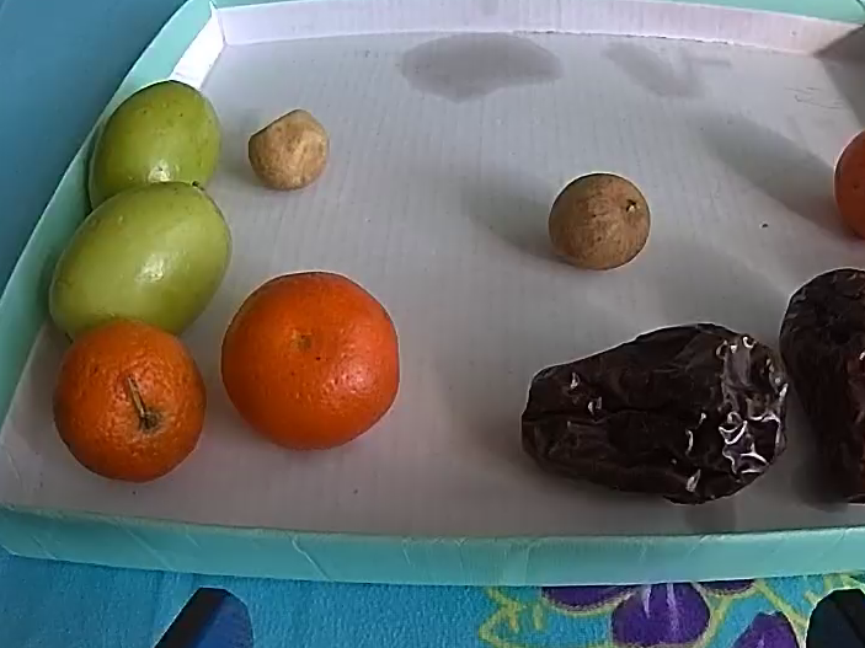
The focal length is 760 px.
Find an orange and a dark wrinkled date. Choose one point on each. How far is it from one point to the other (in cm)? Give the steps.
Orange: pixel (313, 348), depth ≈ 14.6 cm
Dark wrinkled date: pixel (674, 414), depth ≈ 14.5 cm
Offset in the image plane ≈ 7.3 cm
Depth offset = 14.6 - 14.5 = 0.1 cm
Straight-line distance = sqrt(offset in the image plane^2 + depth offset^2) = sqrt(7.3^2 + 0.1^2) = 7.3 cm
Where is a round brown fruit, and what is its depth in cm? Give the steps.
Pixel: (599, 220)
Opposite edges: (549, 221), (650, 221)
Apparent size = 650 - 549 = 101 px
Actual size ≈ 2.6 cm
Distance from the camera = focal length * actual size / apparent size = 760 * 2.6 / 101 = 19.6 cm
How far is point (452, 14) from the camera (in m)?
0.270
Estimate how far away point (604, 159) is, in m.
0.229
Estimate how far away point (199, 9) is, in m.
0.247
